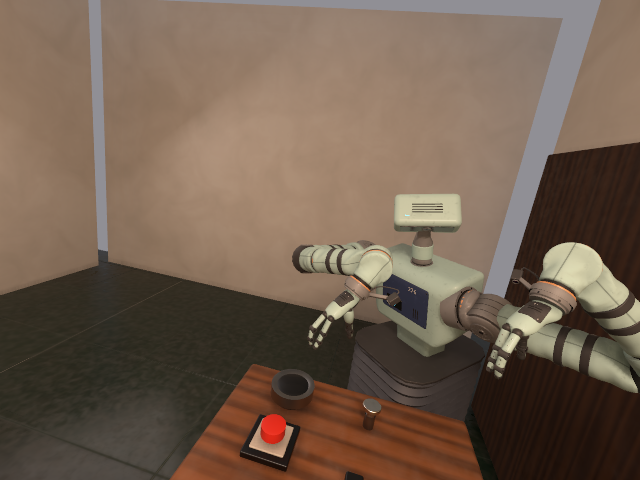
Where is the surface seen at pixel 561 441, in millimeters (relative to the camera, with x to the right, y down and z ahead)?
(906, 756, 1114)

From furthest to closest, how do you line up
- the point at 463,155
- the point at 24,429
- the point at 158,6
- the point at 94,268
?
the point at 94,268 > the point at 158,6 > the point at 463,155 > the point at 24,429

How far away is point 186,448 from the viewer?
142.2 centimetres

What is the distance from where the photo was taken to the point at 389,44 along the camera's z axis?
7.831ft

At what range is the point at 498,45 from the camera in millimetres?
2235

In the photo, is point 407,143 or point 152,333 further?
point 407,143

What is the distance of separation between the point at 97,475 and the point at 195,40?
3176 mm

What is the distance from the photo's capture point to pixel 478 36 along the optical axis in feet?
7.383

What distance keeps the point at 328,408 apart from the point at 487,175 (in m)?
2.352

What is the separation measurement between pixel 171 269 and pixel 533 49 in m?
3.807

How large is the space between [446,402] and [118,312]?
100.44 inches

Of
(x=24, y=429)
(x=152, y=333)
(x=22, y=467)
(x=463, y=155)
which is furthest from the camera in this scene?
(x=463, y=155)

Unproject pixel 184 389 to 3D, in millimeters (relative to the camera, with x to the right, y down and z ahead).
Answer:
(-807, 890, 1769)

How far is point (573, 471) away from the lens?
1033 mm

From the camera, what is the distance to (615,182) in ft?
3.570

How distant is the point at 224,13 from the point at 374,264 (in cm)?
297.9

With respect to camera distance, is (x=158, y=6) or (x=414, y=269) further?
(x=158, y=6)

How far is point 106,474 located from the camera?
49.78 inches

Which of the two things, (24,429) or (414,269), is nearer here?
(414,269)

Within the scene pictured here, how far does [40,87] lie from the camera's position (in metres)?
2.469

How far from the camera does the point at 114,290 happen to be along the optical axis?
280.4 centimetres

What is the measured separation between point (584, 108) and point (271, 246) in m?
2.440

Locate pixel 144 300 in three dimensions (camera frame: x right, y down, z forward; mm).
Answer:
(-1596, 550, 2702)
